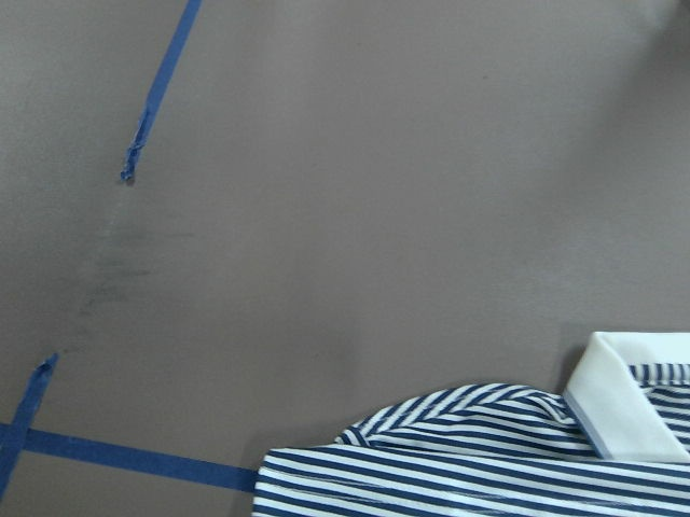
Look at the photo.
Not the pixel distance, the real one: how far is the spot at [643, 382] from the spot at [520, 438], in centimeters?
7.5
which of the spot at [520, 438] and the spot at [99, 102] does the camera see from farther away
spot at [99, 102]
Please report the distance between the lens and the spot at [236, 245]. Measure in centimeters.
28.9
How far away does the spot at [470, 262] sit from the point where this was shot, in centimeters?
29.5
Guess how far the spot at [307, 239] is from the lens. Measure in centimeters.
29.4
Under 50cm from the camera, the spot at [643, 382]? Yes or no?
Yes
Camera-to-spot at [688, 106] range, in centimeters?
35.3
